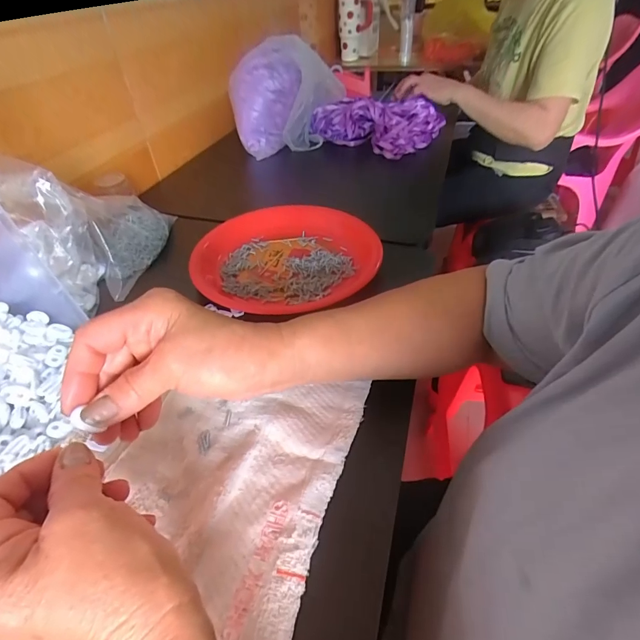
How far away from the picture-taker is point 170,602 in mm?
164

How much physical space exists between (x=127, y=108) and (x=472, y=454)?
68.4cm

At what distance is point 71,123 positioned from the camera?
53.9cm

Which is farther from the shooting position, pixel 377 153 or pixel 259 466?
pixel 377 153

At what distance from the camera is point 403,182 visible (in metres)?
0.83

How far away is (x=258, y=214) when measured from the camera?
1.834 ft

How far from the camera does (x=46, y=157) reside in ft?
1.64

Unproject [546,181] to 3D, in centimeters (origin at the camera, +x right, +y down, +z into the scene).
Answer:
(64.6, -39.5, 111.1)

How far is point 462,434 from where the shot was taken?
3.601 ft

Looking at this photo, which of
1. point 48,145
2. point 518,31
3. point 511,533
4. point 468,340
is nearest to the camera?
point 511,533

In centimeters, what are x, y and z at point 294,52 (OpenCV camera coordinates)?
(-4.3, -46.2, 67.1)

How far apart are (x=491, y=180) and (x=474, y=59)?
2.771ft

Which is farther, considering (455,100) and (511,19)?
(511,19)

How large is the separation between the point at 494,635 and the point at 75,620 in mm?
193

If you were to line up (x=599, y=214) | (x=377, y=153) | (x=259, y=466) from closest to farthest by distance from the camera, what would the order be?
(x=259, y=466)
(x=377, y=153)
(x=599, y=214)

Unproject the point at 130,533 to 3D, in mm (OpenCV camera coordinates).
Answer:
(-84, 95, 173)

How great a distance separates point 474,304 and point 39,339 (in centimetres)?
40.2

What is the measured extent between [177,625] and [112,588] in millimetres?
31

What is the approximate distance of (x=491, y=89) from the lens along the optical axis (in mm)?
1089

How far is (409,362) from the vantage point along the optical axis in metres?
0.32

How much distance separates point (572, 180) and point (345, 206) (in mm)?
1398

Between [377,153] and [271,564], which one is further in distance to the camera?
[377,153]

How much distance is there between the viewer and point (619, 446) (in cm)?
19.3
